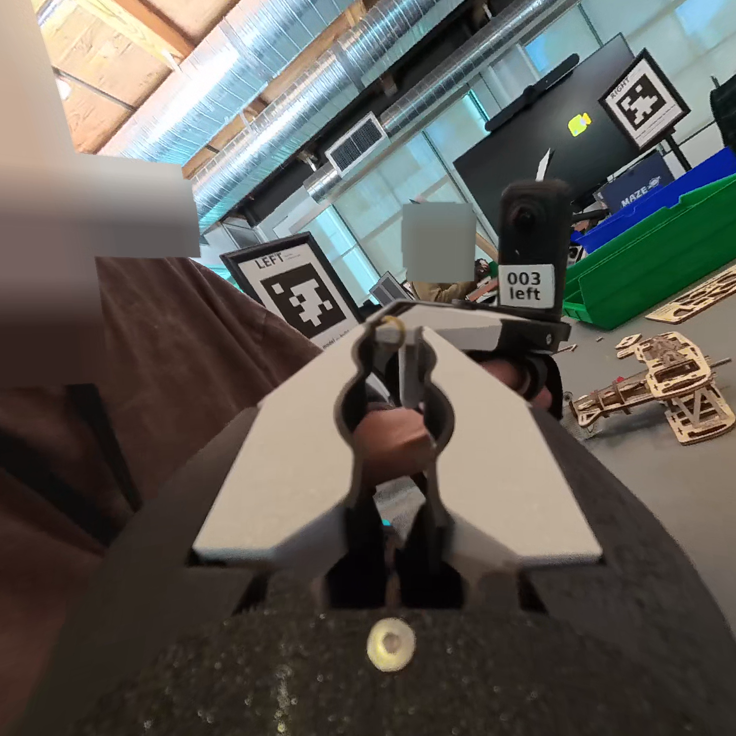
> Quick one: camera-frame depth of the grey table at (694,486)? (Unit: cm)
roughly 24.5cm
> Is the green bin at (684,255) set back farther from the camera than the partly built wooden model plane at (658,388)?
yes
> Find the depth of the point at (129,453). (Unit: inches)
roughly 11.5in
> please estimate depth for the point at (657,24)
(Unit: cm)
roughly 420.8cm
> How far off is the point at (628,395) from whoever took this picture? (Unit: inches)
roughly 13.5in
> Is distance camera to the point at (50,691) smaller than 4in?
yes
